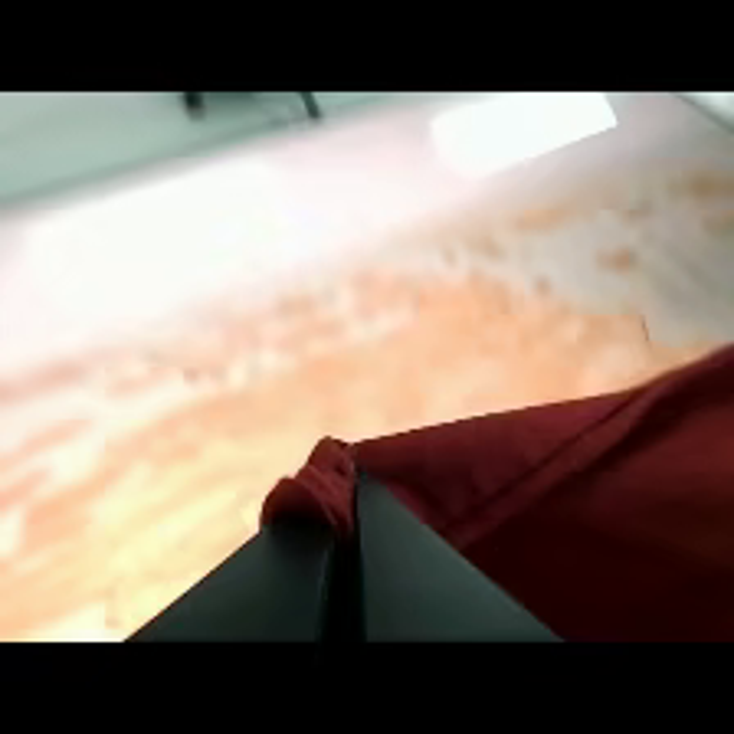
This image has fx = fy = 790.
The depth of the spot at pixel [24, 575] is 25 in.
